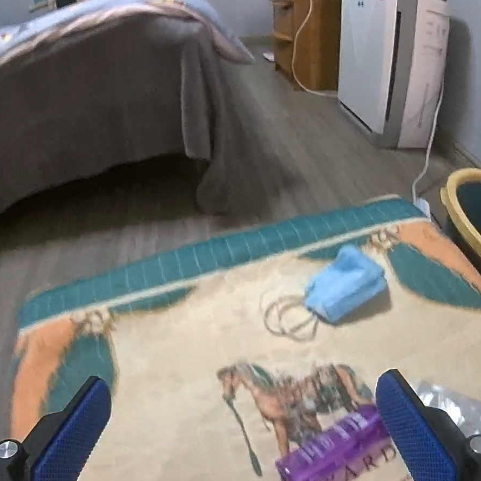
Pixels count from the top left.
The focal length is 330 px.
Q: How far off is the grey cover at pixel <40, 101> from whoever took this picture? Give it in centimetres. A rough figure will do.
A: 56
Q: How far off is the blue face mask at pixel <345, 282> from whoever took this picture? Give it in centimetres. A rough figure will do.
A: 30
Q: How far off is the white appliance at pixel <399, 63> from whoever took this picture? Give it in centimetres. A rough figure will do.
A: 76
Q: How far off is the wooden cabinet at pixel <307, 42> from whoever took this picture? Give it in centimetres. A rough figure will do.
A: 122
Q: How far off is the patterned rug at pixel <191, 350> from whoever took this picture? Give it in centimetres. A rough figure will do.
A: 29
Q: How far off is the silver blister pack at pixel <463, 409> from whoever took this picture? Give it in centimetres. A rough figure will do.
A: 21
